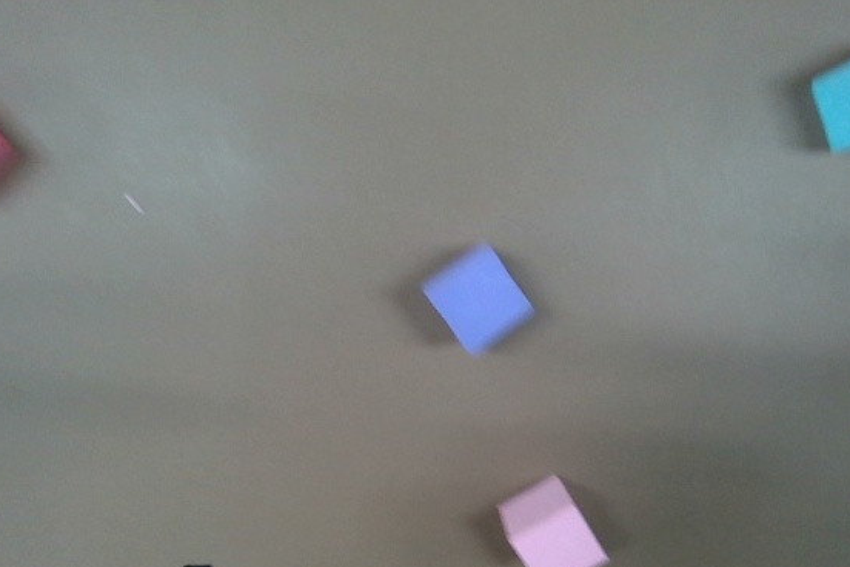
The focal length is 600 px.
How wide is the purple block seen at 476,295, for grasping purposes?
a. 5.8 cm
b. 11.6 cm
a

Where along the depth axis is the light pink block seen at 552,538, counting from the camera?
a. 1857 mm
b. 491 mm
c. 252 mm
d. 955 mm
b

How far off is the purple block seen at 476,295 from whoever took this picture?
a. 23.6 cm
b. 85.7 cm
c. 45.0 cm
c

